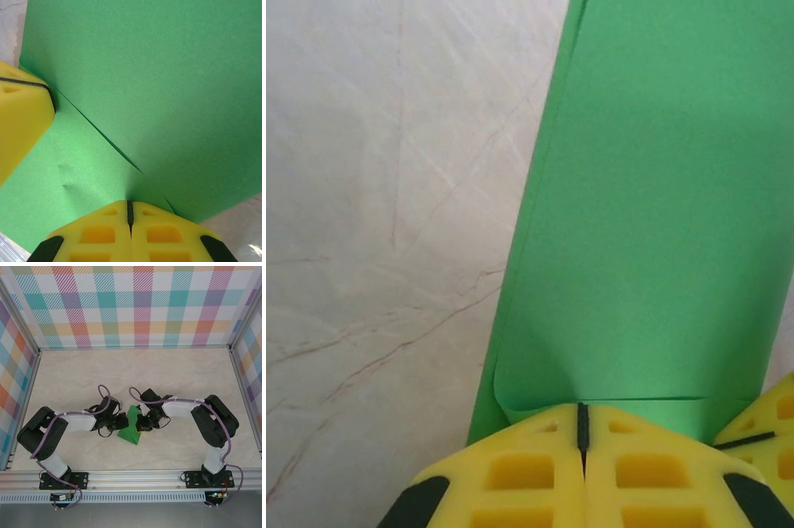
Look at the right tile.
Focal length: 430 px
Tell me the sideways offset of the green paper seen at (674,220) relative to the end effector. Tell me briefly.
From here, 0.02m right.
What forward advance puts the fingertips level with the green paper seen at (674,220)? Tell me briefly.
Still 0.03m.
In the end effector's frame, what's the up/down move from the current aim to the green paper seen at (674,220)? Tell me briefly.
Looks like 0.04m up.
